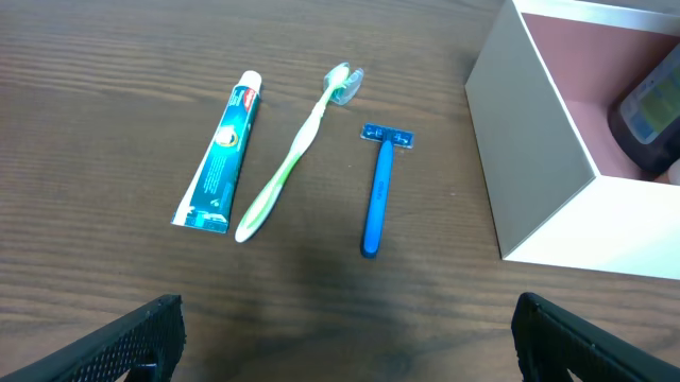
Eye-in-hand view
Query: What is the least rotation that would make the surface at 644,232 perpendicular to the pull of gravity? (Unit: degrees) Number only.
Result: 90
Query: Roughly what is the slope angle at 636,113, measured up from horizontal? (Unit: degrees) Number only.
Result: 89
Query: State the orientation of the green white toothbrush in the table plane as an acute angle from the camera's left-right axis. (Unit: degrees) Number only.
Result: 65
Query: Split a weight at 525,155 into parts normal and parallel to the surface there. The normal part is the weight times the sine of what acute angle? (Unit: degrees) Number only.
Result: 2
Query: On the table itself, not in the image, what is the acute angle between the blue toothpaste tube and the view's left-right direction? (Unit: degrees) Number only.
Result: 79
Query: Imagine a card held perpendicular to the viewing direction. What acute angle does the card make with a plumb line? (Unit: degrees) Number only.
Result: 54
